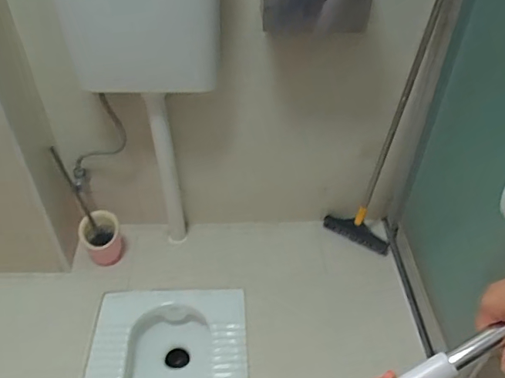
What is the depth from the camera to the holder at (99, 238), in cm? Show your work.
Edge pixels: (101, 209), (101, 266)
Real size across the view ≈ 17.5 cm
Apparent size = 266 - 209 = 57 px
Focal length ≈ 460 px
Distance = focal length * real size / apparent size = 460 * 17.5 / 57 = 141.2 cm
